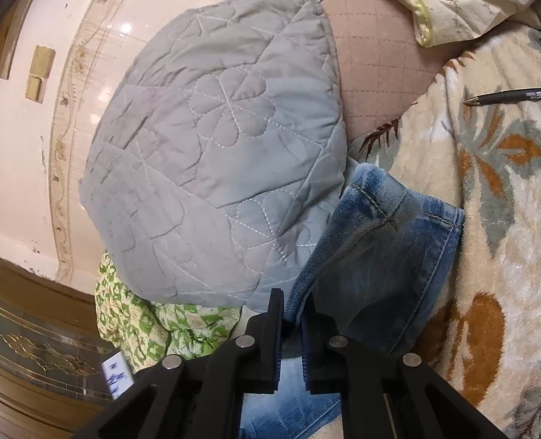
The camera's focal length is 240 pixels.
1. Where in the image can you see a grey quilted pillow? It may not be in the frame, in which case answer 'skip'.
(214, 161)
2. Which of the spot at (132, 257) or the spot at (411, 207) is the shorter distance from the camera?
The spot at (411, 207).
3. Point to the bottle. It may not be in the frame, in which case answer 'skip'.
skip
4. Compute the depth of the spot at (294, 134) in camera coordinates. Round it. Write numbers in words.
Twenty centimetres.
